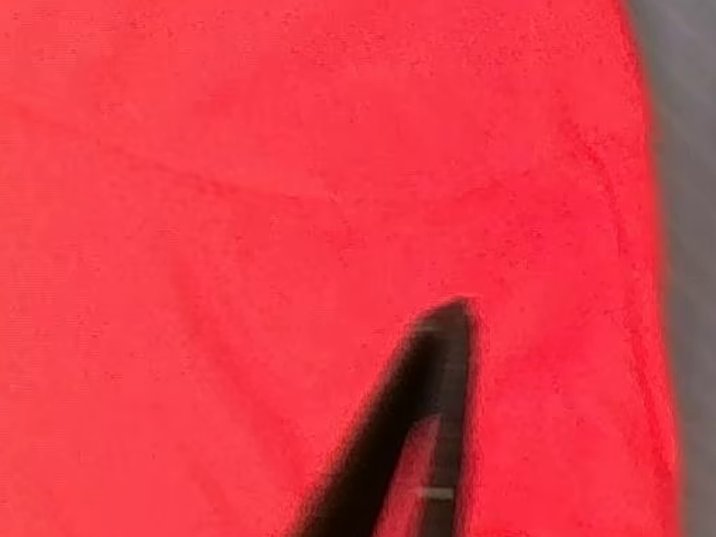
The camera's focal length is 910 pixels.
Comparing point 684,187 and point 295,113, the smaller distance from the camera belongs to point 684,187.
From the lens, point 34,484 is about 10.0 inches away.
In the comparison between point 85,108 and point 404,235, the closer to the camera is point 404,235.
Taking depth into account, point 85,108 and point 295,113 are 2.1 inches apart.
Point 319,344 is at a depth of 8.2 inches.
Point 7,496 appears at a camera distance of 10.2 inches.
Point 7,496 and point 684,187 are 7.6 inches apart.
